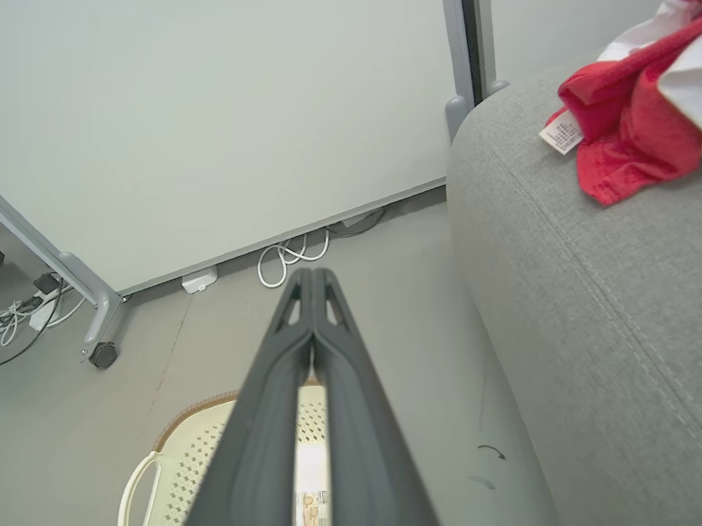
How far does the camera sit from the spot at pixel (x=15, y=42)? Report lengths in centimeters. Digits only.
51.2
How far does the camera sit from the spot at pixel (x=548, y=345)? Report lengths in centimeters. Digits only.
25.5
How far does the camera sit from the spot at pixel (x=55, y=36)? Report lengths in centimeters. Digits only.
51.9
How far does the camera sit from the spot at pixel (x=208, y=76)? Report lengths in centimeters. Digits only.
59.8
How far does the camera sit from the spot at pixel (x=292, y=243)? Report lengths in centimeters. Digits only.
92.9
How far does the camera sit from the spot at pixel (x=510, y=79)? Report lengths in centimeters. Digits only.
67.5
